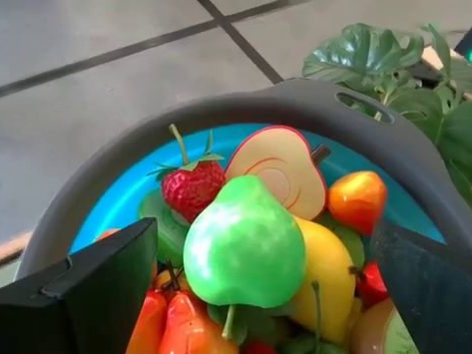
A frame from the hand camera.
the green pear vertical offset from gripper line, tool frame (cm): down: 0.6
wrist-cam end effector alignment to the strawberry (cm): left: 2.9 / up: 0.2
lateral move to align with the green pear (cm): left: 0.7
the halved apple depth along approach from fingertips (cm): 6.4
tool tip to the strawberry along axis (cm): 4.4
